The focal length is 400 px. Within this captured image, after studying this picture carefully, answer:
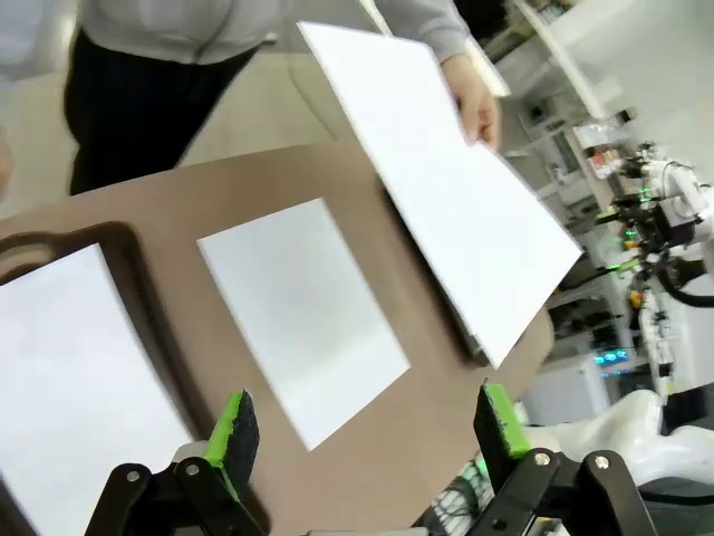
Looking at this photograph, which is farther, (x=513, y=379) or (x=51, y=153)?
(x=51, y=153)

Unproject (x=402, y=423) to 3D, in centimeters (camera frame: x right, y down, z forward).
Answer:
(7.0, 22.7, 57.1)

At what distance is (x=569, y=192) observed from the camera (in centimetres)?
366.5

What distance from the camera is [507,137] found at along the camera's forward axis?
327.9 cm

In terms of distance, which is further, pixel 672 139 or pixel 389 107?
pixel 672 139

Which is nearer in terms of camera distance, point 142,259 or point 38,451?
point 38,451

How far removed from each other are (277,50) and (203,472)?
89.36 inches

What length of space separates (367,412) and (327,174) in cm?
37.0

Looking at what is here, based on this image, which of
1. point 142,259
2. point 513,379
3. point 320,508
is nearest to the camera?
point 142,259

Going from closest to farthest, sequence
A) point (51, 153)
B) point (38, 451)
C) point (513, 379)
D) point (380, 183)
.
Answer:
point (38, 451) → point (380, 183) → point (513, 379) → point (51, 153)

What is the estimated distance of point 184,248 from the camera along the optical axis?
1.508ft

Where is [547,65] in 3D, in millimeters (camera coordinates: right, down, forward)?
(1840, -1978, 3218)

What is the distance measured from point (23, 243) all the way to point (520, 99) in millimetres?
4346

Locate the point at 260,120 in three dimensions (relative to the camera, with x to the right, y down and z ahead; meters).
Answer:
(-0.435, -0.694, 1.729)

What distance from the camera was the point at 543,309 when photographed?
936mm

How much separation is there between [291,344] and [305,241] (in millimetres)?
150

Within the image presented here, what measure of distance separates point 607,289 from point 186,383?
6.973 feet

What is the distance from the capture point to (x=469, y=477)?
81.2 centimetres

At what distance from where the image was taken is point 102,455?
0.32 meters

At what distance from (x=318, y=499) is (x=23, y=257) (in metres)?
0.45

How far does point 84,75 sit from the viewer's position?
483 millimetres

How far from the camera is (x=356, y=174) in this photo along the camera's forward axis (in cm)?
67.5

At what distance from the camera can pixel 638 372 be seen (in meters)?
2.15
